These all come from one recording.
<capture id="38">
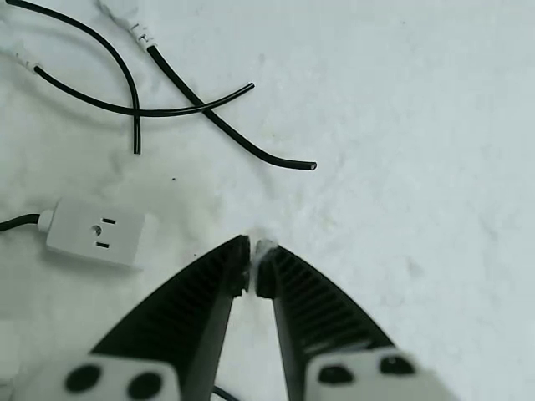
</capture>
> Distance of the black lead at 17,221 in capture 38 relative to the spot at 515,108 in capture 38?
about 28.8 cm
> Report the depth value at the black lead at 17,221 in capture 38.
about 19.6 cm
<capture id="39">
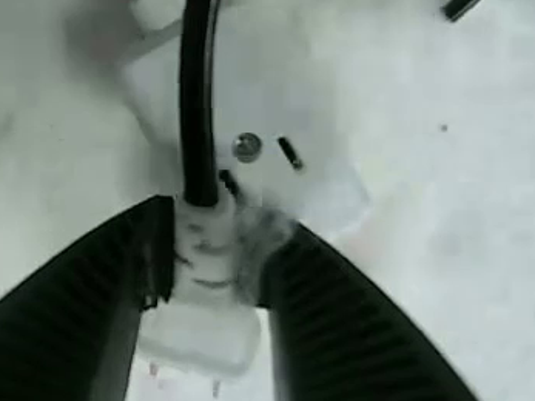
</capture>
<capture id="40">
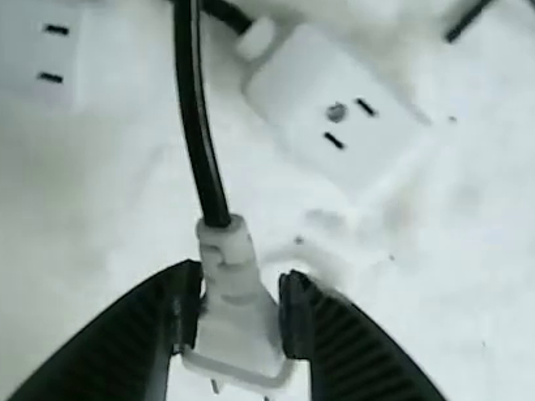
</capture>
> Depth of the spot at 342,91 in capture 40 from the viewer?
about 15.1 cm
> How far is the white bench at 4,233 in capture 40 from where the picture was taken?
about 18.3 cm
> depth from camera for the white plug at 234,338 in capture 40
about 12.4 cm
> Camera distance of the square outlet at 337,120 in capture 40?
about 15.2 cm
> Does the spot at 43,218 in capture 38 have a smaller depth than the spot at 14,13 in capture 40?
nope
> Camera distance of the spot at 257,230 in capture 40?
about 18.4 cm
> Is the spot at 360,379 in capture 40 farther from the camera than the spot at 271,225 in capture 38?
nope
